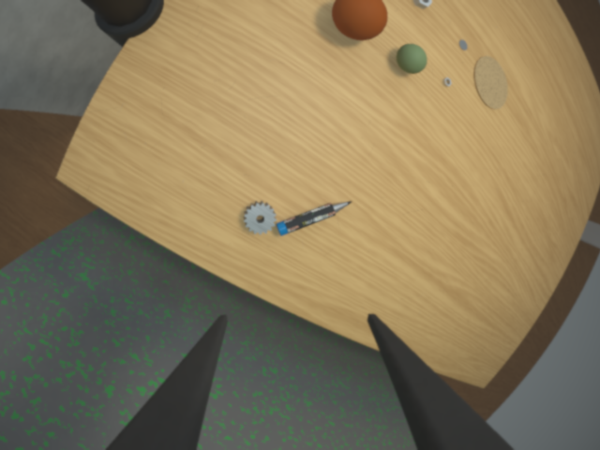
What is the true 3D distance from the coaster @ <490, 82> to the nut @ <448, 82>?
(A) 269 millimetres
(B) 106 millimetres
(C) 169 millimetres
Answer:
B
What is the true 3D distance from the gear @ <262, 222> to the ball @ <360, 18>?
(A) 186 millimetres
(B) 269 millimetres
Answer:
B
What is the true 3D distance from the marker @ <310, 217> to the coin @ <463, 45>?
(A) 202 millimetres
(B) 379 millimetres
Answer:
B
